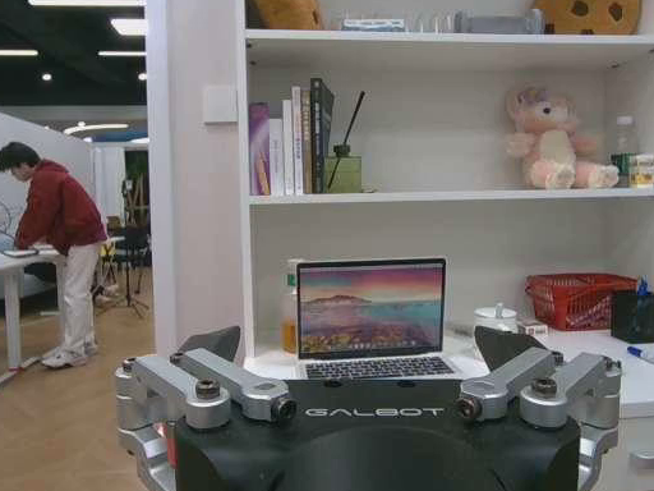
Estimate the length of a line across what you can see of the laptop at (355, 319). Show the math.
Real size ~ 29.6 cm
Edges: (297, 322), (443, 317)
Apparent size = sqrt((443 - 297)**2 + (322 - 317)**2) = 146 px
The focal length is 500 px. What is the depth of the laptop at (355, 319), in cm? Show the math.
Distance = focal length * real size / apparent size = 500 * 29.6 / 146 = 101.4 cm
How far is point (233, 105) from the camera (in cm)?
128.0
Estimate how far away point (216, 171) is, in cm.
129.1
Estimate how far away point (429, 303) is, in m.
1.018
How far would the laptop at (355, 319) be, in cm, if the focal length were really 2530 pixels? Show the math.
Distance = focal length * real size / apparent size = 2530 * 29.6 / 146 = 512.9 cm
